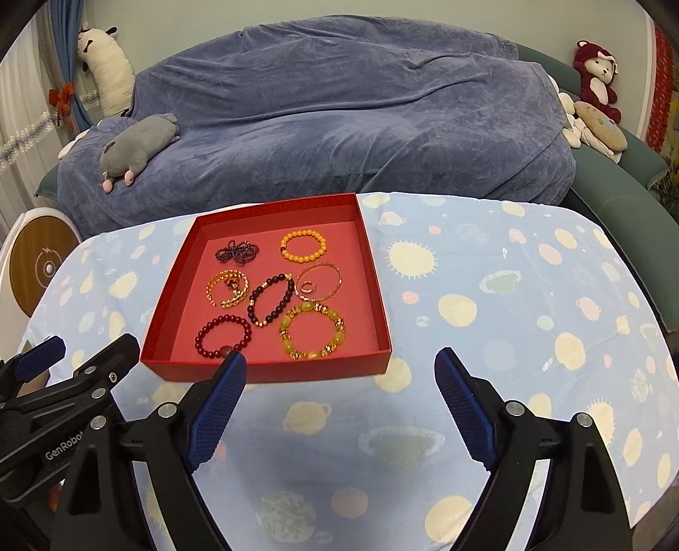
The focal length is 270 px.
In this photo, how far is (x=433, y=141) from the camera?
2.530ft

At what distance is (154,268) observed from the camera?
1.207 feet

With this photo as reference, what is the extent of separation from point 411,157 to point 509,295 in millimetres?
625

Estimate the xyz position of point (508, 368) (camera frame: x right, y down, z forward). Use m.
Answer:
(0.172, 0.094, 0.229)

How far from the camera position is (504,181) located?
0.791 meters

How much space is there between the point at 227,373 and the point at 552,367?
0.309 meters

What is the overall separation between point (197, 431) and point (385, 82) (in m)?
1.260

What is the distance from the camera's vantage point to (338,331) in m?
0.270

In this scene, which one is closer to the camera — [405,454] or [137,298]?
[405,454]

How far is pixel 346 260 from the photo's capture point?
34.6 cm

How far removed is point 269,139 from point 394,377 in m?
0.849

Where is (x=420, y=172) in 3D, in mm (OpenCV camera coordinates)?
(258, -331, 803)

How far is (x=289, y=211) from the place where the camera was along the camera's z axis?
37.7cm

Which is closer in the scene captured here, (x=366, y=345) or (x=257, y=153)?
(x=366, y=345)

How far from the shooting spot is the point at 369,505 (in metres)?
0.160

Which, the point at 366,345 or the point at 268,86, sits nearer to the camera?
the point at 366,345

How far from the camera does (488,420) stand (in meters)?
0.065

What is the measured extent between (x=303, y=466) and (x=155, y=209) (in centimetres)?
99.4

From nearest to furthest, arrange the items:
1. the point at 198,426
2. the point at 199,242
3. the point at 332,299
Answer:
1. the point at 198,426
2. the point at 332,299
3. the point at 199,242

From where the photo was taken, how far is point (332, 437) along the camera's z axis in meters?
0.204

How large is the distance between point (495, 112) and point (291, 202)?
100.9cm

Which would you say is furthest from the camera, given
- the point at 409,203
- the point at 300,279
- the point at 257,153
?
the point at 257,153

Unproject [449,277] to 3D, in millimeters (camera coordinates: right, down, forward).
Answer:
(135, 1, 317)
